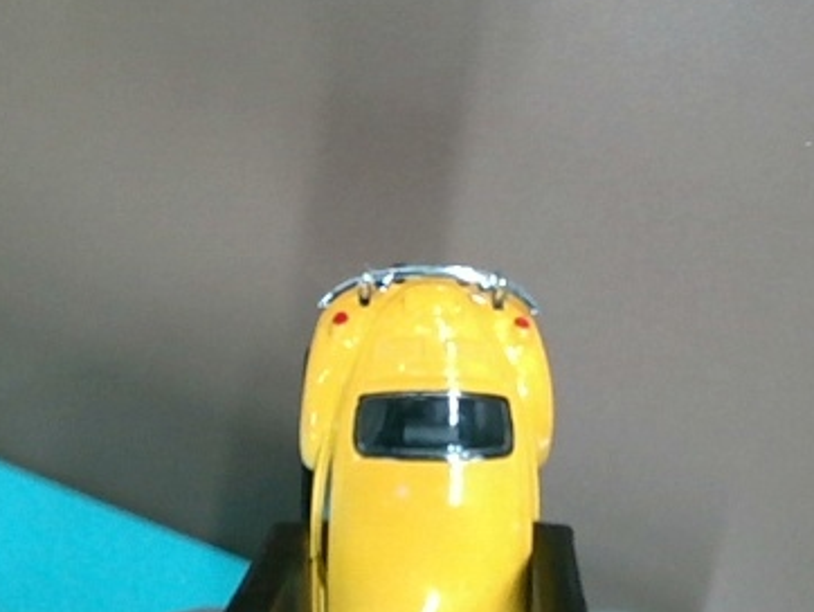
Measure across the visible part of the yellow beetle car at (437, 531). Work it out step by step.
Real size ≈ 3.8 cm
Edge pixels: (309, 529), (531, 534)
Size in the image = √((531 − 309)² + (534 − 529)²) = 222 px
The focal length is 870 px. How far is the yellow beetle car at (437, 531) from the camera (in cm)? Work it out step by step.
Depth = focal length × real size ÷ size in the image = 870 × 3.8 ÷ 222 = 14.9 cm
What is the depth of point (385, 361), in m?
0.150
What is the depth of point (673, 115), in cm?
29.7
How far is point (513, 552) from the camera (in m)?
0.146
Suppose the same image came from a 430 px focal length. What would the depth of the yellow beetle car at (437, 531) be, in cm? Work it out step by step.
Depth = focal length × real size ÷ size in the image = 430 × 3.8 ÷ 222 = 7.4 cm
